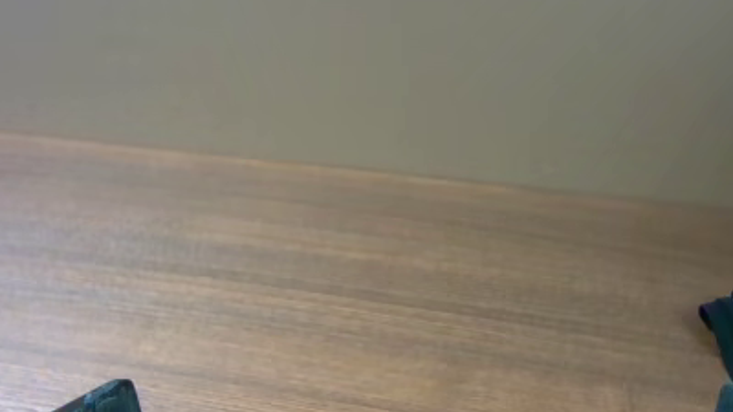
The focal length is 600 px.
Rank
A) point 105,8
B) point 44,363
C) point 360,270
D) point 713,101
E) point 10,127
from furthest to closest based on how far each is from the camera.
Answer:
point 10,127
point 105,8
point 713,101
point 360,270
point 44,363

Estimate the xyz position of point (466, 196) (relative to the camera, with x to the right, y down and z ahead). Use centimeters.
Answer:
(10.2, -0.9, 58.9)

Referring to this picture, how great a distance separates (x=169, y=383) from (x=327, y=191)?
10.82 inches

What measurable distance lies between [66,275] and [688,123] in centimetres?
55.3

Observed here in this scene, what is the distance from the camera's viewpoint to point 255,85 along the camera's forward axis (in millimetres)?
641

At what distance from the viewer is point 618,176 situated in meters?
0.581

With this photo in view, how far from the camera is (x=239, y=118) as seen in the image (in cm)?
66.6

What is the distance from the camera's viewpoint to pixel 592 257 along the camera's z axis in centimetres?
48.6

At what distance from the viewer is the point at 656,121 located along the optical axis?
54.6 centimetres

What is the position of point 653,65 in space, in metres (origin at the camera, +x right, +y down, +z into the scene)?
(0.269, -0.132, 0.524)

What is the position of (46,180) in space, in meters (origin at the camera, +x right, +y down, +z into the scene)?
(-0.314, -0.026, 0.632)

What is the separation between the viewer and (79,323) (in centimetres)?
42.4

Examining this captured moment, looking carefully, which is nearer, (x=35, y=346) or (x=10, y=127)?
(x=35, y=346)

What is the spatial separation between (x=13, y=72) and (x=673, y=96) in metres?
0.708

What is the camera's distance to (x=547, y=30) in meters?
0.536

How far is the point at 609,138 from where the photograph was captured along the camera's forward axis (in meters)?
0.566

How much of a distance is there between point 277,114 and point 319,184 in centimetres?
9.5

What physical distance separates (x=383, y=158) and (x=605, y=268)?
0.874 ft

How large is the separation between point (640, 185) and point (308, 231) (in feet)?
1.102

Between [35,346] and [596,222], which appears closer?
[35,346]

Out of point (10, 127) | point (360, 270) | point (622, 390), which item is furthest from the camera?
point (10, 127)

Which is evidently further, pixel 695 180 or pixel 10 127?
pixel 10 127

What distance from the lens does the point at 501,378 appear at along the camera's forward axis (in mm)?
364
